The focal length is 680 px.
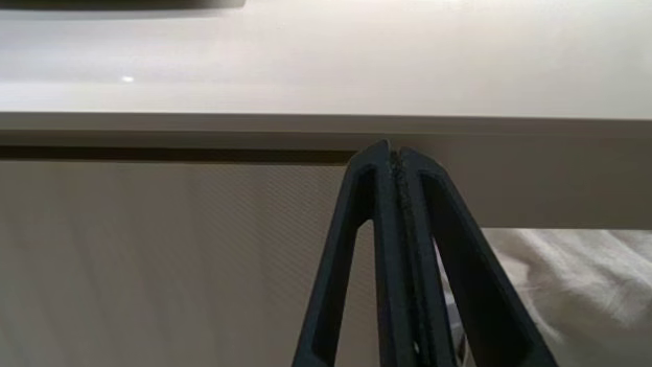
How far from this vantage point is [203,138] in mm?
436

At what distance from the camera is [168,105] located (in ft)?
1.413

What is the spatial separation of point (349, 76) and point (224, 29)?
11.1 cm

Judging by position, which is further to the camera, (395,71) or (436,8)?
(436,8)

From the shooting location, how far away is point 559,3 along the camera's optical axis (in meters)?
0.541

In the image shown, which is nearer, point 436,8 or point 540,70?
point 540,70

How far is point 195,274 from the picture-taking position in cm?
51.3

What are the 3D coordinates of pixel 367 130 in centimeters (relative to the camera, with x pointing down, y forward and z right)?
(-3.3, 42.9, 2.6)

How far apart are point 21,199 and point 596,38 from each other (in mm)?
423

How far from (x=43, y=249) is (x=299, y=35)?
24.4cm

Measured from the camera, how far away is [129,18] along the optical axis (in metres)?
0.519

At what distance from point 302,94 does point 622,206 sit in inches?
9.20

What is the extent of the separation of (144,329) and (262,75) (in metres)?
0.244

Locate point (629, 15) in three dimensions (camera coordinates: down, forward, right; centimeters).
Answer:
(-13.1, 52.9, 23.6)

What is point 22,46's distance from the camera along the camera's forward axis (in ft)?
1.601

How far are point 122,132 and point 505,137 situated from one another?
0.244 meters

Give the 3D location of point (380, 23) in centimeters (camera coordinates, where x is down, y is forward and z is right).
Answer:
(-12.0, 51.5, 4.1)

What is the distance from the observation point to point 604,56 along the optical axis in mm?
478

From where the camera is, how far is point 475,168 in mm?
450

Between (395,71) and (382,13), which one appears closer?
(395,71)

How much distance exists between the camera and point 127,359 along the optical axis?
0.590m
